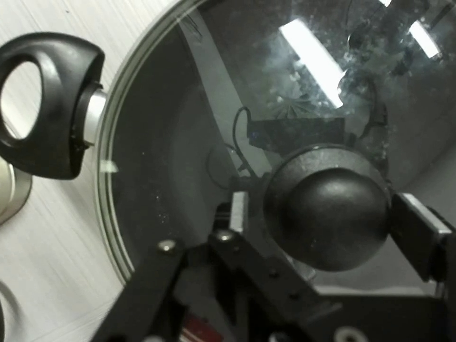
[request] Would a left-to-right scan of this photo reach the black knob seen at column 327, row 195 before the lid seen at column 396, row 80?
[reply] yes
[request] Poking the pot handle so it drifts toward the black knob: left or right side, as the camera sees it?
[reply] left
[request] Were this image turned on its side counterclockwise, would the lid be shown above or below the pot handle?
[reply] above
